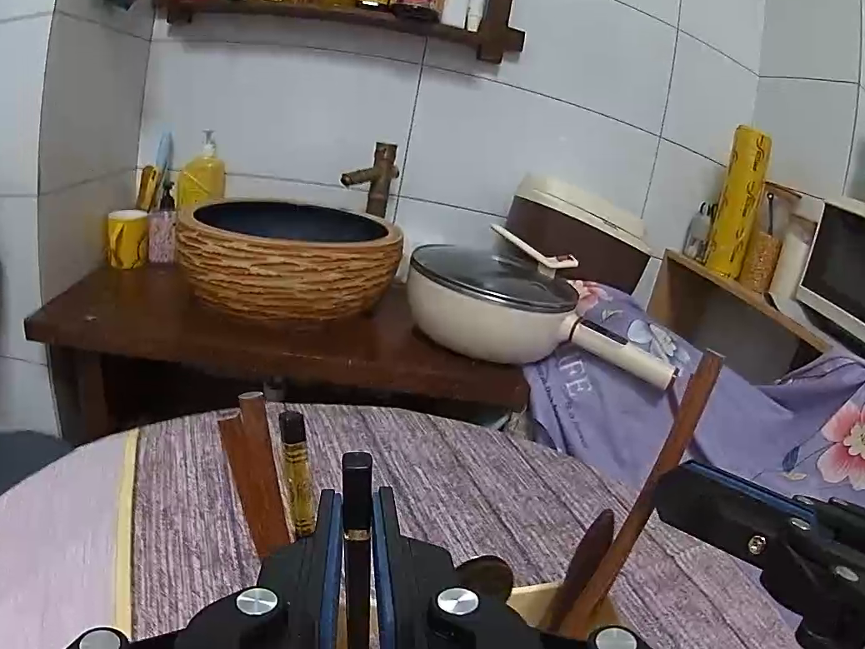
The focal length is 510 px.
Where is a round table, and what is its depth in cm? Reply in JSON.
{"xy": [11, 586], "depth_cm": 28.6}
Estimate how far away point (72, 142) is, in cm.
71.4
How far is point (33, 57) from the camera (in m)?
0.548
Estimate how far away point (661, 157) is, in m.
1.000
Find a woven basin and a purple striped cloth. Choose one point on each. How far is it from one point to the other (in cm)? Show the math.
Woven basin: pixel (290, 261), depth ≈ 68.2 cm
Purple striped cloth: pixel (477, 470), depth ≈ 52.6 cm
Difference in the image plane ≈ 33.7 cm
Depth difference = 68.2 - 52.6 = 15.6 cm
Total distance = √(difference in the image plane² + depth difference²) = √(33.7² + 15.6²) = 37.1 cm
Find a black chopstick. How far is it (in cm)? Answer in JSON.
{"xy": [357, 503], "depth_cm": 11.8}
